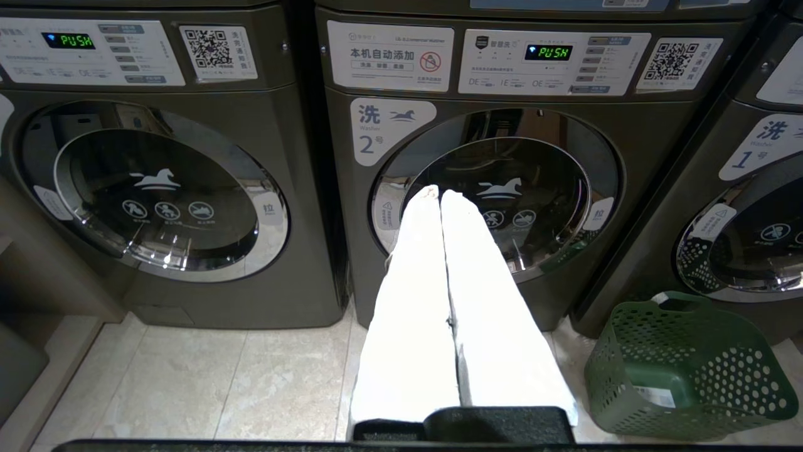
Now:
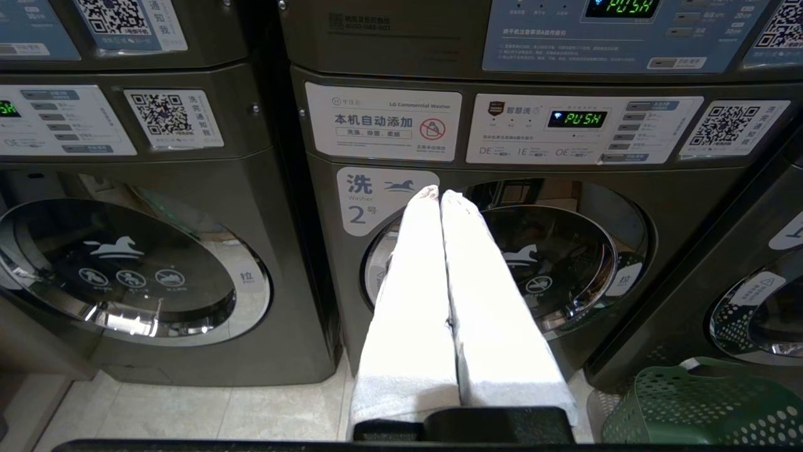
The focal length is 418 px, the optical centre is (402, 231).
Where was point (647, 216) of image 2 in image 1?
[614, 148]
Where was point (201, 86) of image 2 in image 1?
[243, 23]
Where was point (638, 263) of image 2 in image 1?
[610, 197]
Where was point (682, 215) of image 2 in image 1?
[644, 148]
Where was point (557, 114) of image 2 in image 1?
[532, 48]
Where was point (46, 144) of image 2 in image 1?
[112, 74]
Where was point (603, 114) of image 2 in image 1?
[570, 48]
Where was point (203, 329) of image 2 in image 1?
[228, 262]
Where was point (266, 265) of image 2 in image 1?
[286, 197]
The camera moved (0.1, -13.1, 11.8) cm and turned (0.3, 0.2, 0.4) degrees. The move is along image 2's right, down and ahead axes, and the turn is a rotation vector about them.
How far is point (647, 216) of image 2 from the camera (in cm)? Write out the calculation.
Same point in image 1: (614, 148)
Lens distortion: small
Corrected for the turn = (614, 148) rotated by (-0.3, -0.2, -0.4) degrees = (611, 149)
Shift in y = 149 − 216 = -67 px
Pixels from centre = 149 − 231 = -82 px
Depth = (focal length × move down − pixels from centre × move ahead) ÷ shift = (418 × (-13.1) − (-82) × 11.8) ÷ (-67) = (-5475.8 − (-967.6)) ÷ (-67) = -4508.2 ÷ (-67) = 67.3 cm
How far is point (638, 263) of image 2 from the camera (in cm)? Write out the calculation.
Same point in image 1: (610, 197)
Lens distortion: small
Corrected for the turn = (610, 197) rotated by (-0.3, -0.2, -0.4) degrees = (608, 198)
Shift in y = 198 − 263 = -65 px
Pixels from centre = 198 − 231 = -33 px
Depth = (focal length × move down − pixels from centre × move ahead) ÷ shift = (418 × (-13.1) − (-33) × 11.8) ÷ (-65) = (-5475.8 − (-389.4)) ÷ (-65) = -5086.4 ÷ (-65) = 78.3 cm
